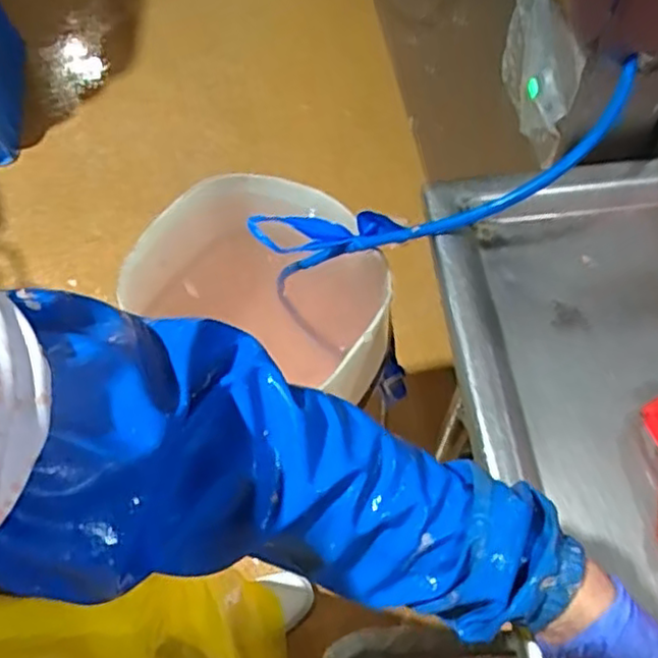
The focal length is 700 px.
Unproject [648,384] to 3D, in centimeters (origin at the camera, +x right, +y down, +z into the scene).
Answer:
(29.4, 5.1, 64.7)

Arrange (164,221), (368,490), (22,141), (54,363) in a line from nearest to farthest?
(54,363) < (368,490) < (164,221) < (22,141)

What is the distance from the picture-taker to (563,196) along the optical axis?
73.8 cm

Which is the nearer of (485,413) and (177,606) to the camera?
(177,606)

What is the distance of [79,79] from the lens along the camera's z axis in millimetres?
2023

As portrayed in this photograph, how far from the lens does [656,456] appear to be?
2.001ft

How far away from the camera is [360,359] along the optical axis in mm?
783

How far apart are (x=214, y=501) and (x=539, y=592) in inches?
6.99

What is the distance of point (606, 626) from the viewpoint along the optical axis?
1.212ft

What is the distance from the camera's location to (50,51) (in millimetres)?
2007

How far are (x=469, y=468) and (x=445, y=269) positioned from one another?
1.022ft

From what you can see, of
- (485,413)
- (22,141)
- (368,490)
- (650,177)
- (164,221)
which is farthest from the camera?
(22,141)

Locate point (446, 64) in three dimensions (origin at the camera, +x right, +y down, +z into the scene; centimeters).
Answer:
(20.9, -47.0, 124.9)

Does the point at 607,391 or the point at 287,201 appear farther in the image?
the point at 287,201

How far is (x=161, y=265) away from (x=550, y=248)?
0.464 meters

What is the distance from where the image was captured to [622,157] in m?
0.757

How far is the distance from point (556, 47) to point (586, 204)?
0.161 metres

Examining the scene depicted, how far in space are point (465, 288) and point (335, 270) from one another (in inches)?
7.82

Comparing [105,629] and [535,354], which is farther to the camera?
[535,354]

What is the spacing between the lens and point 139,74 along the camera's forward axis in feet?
6.476

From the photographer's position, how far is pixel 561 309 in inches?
27.21

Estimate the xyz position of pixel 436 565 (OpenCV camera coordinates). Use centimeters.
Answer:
(5.8, 12.7, 37.8)

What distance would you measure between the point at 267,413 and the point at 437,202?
431 millimetres
